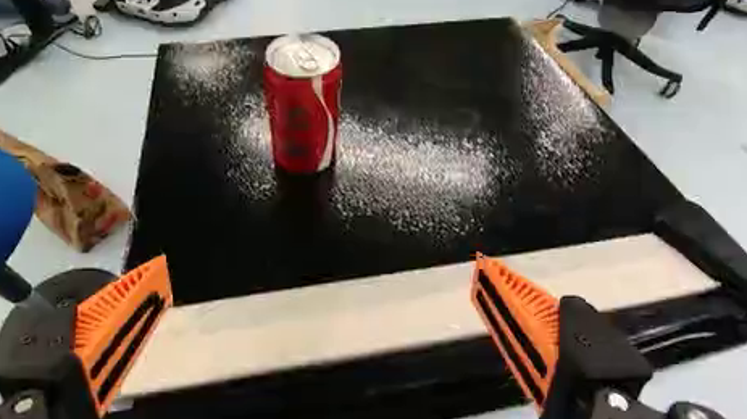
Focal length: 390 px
breadth of the red drink can (cm) = 5.6
the red drink can distance from viewpoint (cm) = 28.7
longest extent of the red drink can (cm) = 11.6
the pale strip distance to camera (cm) = 25.9
the pale strip distance from the red drink can (cm) = 15.8
